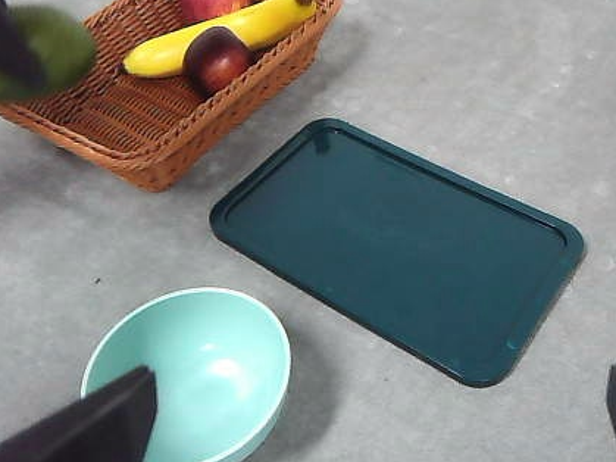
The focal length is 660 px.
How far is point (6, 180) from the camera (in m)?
0.578
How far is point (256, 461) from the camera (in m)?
0.413
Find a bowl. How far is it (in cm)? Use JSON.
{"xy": [215, 346], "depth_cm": 44.4}
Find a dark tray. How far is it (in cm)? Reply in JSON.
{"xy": [450, 268], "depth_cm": 49.9}
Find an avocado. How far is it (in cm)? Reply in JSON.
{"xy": [62, 43], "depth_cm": 46.1}
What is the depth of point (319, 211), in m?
0.540
